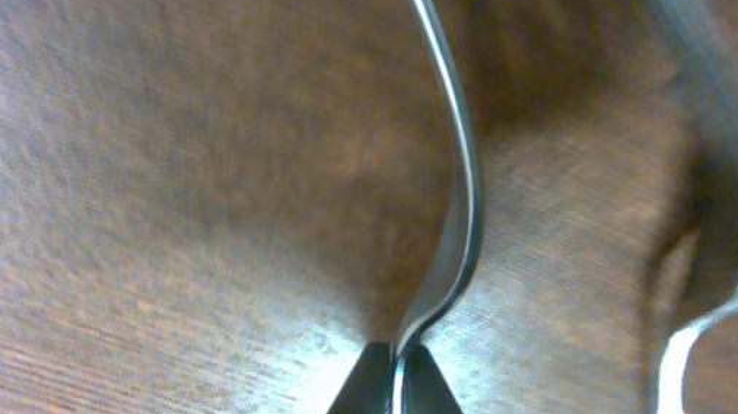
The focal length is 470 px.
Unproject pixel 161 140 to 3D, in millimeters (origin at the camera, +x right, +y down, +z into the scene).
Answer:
(-38, -12, 88)

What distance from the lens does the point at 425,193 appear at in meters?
0.091

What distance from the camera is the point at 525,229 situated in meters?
0.093

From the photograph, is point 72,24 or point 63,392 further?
point 63,392

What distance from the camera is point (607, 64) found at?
0.270 feet

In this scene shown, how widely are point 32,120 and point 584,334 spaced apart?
11.7cm

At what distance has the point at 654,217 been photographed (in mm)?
92

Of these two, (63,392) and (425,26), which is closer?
(425,26)

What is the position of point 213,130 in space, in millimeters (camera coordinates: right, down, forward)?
(-28, -14, 87)

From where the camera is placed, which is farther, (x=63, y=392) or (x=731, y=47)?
(x=63, y=392)

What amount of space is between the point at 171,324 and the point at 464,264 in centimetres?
6.2

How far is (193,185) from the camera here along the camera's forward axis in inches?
3.58

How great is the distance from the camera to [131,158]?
0.089m

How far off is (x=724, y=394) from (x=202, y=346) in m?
0.119

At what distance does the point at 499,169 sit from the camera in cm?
8.9

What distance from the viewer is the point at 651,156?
8.8 cm

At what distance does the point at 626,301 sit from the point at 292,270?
0.071 metres

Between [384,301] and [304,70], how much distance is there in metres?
0.048

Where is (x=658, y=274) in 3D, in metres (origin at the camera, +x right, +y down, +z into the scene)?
(0.061, 0.014, 0.096)

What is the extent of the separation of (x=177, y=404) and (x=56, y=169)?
0.056 meters

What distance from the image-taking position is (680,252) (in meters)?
0.095
